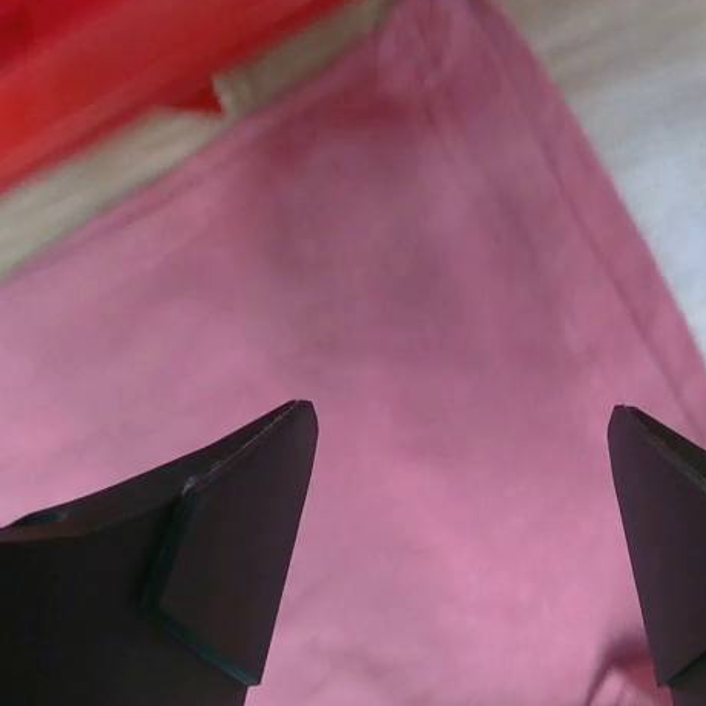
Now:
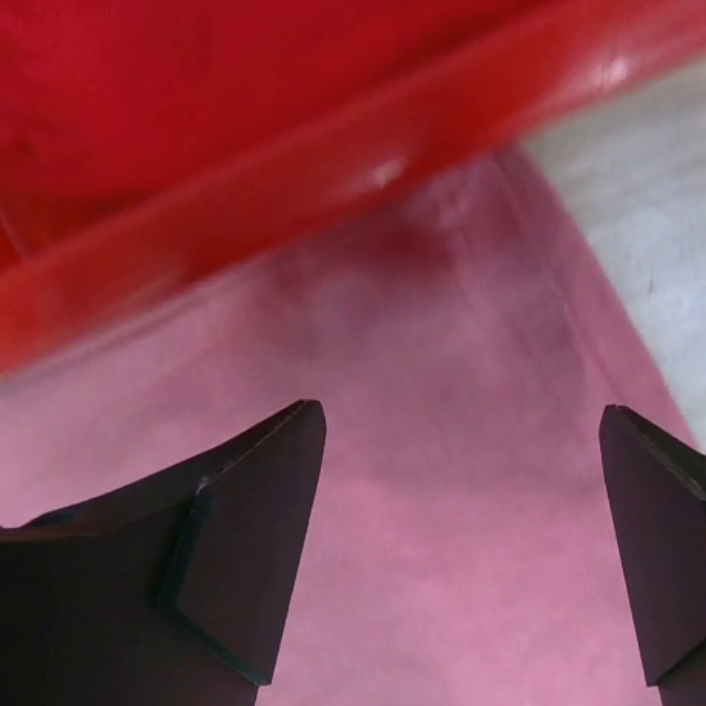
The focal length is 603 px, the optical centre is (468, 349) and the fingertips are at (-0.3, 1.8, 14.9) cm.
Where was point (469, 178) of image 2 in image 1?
[449, 34]
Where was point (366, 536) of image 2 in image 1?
[365, 419]
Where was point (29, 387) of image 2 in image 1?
[40, 271]
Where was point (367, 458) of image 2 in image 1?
[364, 338]
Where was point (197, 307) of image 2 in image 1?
[196, 186]
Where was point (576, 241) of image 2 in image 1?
[562, 112]
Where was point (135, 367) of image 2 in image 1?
[140, 247]
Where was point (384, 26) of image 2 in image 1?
out of view
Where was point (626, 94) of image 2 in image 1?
out of view
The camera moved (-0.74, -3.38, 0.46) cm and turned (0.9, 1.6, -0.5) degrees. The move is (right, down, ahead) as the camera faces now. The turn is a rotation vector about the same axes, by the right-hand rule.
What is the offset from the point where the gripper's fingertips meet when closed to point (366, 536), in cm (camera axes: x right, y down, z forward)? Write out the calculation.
Match in image 1: (365, 419)
Lens distortion: small
Corrected for the turn = (365, 419) rotated by (-0.9, -1.6, 0.5) degrees = (347, 428)
Parallax in y = 428 - 536 = -108 px
Pixels from centre = 428 - 349 = 79 px
Depth = (focal length * move down - pixels from centre * move ahead) / parallax = (603 * (-3.38) - 79 * 0.46) / (-108) = (-2038.14 - 36.34) / (-108) = -2074.48 / (-108) = 19.2 cm
Right of the camera = (x - centre x) * depth / focal length = (366 - 468) * 19.2 / 603 = -3.2 cm
Down from the camera = (y - centre y) * depth / focal length = (536 - 349) * 19.2 / 603 = 6.0 cm
Offset = (right, down, depth) - fingertips = (-3.2, 6.0, 19.2) - (-0.3, 1.8, 14.9) = (-2.9, 4.2, 4.3) cm
Between the fingers? no
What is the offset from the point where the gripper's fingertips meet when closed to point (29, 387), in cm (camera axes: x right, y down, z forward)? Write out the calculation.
Match in image 1: (40, 271)
Lens distortion: small
Corrected for the turn = (40, 271) rotated by (-0.9, -1.6, 0.5) degrees = (16, 275)
Parallax in y = 275 - 387 = -112 px
Pixels from centre = 275 - 349 = -74 px
Depth = (focal length * move down - pixels from centre * move ahead) / parallax = (603 * (-3.38) - (-74) * 0.46) / (-112) = (-2038.14 - (-34.04)) / (-112) = -2004.1 / (-112) = 17.9 cm
Right of the camera: about -13.2 cm
Down from the camera: about 1.1 cm
Offset = (right, down, depth) - fingertips = (-13.2, 1.1, 17.9) - (-0.3, 1.8, 14.9) = (-12.9, -0.7, 3.0) cm
Between the fingers? no
